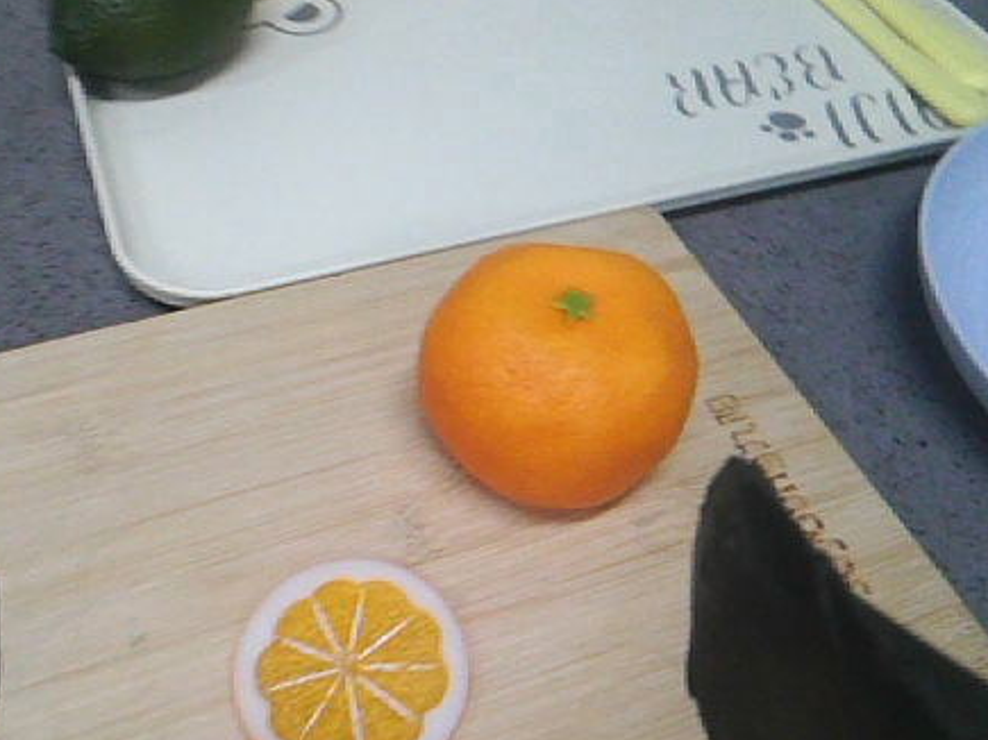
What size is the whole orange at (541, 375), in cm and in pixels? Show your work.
Real span ≈ 7.1 cm
Endpoints: (418, 365), (694, 388)
Span in pixels = √((694 − 418)² + (388 − 365)²) = 277 px
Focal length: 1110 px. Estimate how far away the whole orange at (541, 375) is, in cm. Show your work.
Distance from the camera = focal length × real span / span in pixels = 1110 × 7.1 / 277 = 28.5 cm
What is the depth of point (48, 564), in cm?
28.9
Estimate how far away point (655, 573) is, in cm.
29.5
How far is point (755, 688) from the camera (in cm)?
9.8
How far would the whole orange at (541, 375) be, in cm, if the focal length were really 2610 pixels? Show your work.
Distance from the camera = focal length × real span / span in pixels = 2610 × 7.1 / 277 = 66.9 cm
